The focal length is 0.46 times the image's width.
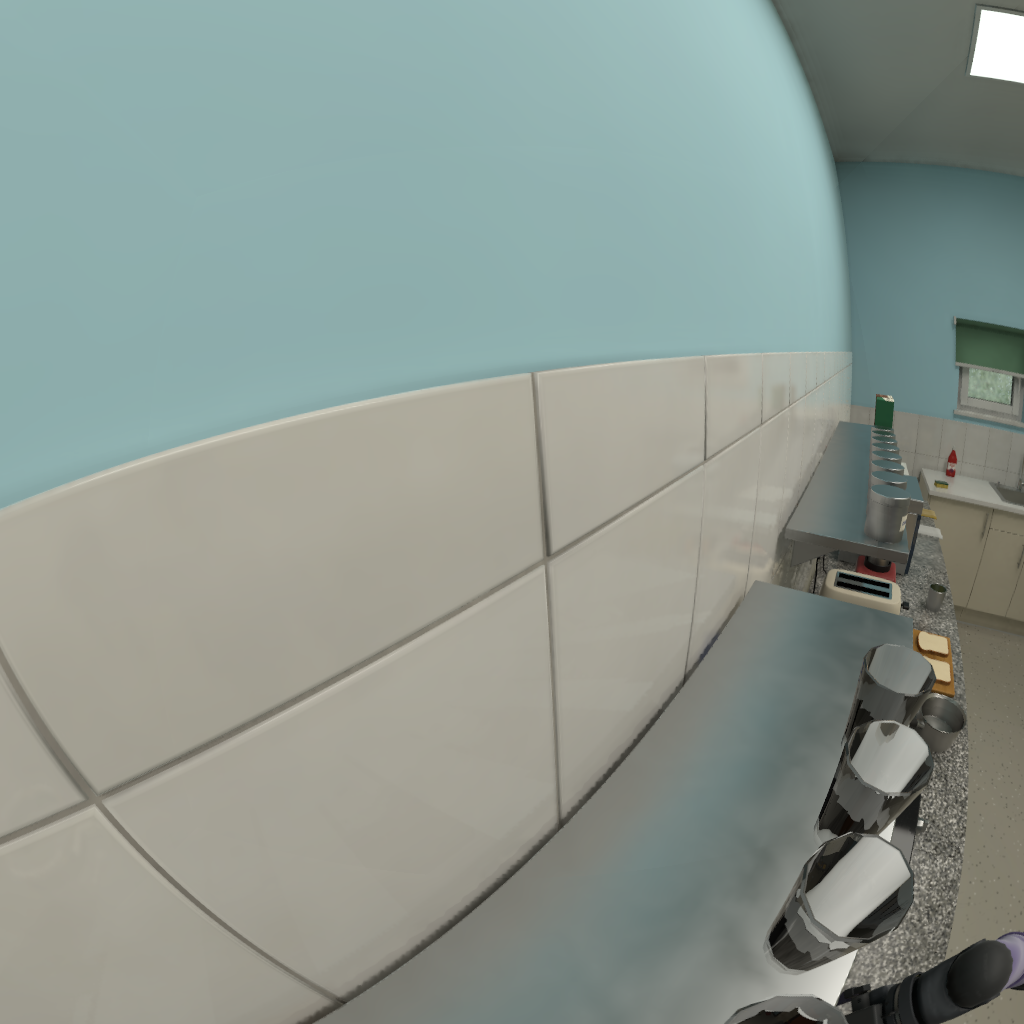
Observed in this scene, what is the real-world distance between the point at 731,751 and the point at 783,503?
51.8 centimetres

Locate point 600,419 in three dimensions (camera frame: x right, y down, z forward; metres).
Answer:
(0.044, -0.046, 0.225)

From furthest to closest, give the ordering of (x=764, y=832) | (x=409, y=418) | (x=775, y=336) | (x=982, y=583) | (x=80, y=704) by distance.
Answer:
(x=982, y=583) → (x=775, y=336) → (x=764, y=832) → (x=409, y=418) → (x=80, y=704)

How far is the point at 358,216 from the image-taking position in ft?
0.39

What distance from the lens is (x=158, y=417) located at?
0.09m

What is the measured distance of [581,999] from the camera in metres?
0.14

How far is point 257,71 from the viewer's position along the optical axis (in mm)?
79

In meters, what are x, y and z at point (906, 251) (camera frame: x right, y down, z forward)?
(2.791, -1.843, 2.083)

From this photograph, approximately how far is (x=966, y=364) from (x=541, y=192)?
3.76 metres

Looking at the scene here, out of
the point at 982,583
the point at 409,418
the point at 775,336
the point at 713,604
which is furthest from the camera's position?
the point at 982,583

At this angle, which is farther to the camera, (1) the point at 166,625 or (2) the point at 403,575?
(2) the point at 403,575

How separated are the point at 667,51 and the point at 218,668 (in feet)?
1.64

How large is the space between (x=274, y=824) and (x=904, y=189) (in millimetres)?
4136

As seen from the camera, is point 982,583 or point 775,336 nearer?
point 775,336

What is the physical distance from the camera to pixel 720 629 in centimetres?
49.4

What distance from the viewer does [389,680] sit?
15.6cm

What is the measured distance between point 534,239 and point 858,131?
3.43 meters

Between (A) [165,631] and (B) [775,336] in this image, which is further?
(B) [775,336]

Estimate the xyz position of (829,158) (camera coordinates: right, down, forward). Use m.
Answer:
(1.832, -2.040, 1.688)

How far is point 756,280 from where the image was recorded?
1.432 feet

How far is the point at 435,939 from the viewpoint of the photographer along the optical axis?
0.678ft

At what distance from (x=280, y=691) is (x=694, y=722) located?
330 millimetres

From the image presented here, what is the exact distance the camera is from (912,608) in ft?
3.85
